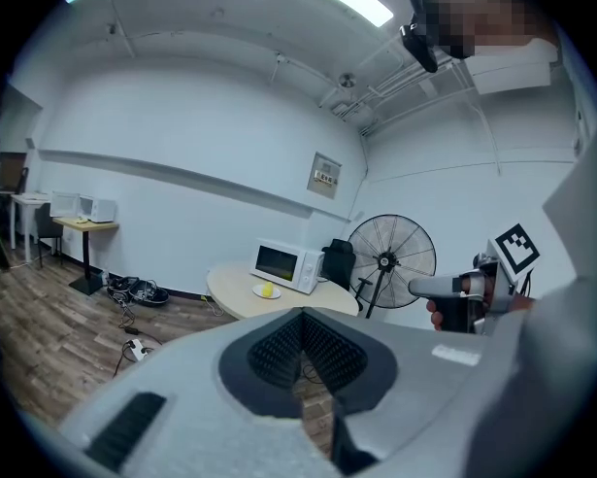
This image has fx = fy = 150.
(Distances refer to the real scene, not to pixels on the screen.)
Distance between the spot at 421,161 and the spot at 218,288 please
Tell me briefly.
About 2.27 meters.
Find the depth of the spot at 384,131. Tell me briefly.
1.82 meters or so.
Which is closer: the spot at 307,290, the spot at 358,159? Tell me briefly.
The spot at 307,290 is nearer.
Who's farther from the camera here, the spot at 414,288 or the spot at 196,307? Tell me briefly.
The spot at 196,307, it's more distant.
